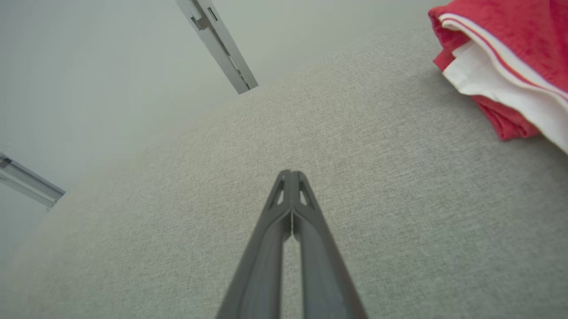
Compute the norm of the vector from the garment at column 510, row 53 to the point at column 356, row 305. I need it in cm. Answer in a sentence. The distance separating the garment at column 510, row 53 and the point at column 356, row 305 is roughly 18.8 centimetres.
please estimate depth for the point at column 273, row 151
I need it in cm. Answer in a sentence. The range from the camera to the point at column 273, row 151 is 24.4 centimetres.
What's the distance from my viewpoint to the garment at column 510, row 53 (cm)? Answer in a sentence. The distance from the camera to the garment at column 510, row 53 is 13.7 centimetres.
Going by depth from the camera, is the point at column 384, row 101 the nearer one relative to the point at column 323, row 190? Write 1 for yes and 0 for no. 0
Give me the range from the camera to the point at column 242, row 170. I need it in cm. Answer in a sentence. The camera's distance to the point at column 242, row 170 comes out to 24.5 centimetres.
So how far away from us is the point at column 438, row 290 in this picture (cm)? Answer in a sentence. From where the picture was taken, the point at column 438, row 290 is about 11.4 centimetres away.
